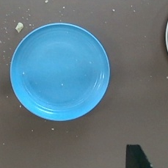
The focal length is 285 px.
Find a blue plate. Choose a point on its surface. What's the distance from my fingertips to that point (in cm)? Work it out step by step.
Where the fingertips would meet: at (43, 151), depth ≈ 16.4 cm
Blue plate: at (59, 71), depth ≈ 58.5 cm
Ahead = object depth - fingertip depth = 58.5 - 16.4 = 42.1 cm
Right of the fingertips ≈ 0.8 cm
Down from the fingertips ≈ -0.5 cm
Total distance = sqrt(ahead^2 + right^2 + down^2) = sqrt(42.1^2 + 0.8^2 + (-0.5)^2) = 42.1 cm
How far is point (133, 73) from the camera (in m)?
0.594
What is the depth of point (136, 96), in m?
0.599
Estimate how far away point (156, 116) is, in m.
0.605
